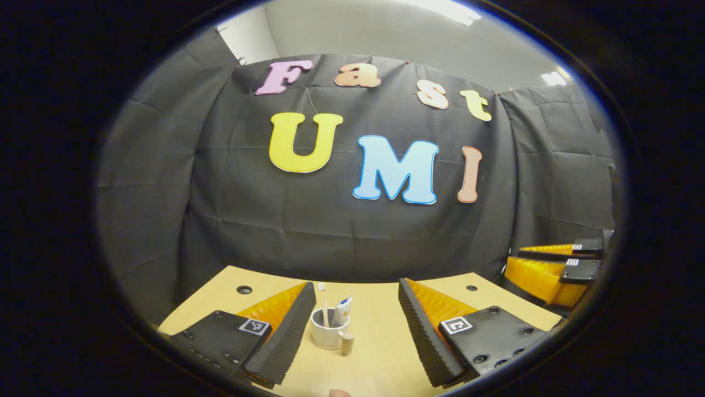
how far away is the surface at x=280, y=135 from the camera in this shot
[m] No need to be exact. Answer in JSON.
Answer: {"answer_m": 0.76}
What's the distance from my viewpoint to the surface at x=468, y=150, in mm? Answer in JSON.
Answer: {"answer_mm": 825}
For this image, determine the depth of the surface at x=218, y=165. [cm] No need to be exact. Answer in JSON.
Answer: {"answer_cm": 72}
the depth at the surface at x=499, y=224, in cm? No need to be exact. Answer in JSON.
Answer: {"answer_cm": 88}
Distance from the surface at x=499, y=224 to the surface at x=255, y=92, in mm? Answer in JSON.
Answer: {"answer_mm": 1803}
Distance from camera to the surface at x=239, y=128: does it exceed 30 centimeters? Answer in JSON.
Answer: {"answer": true}
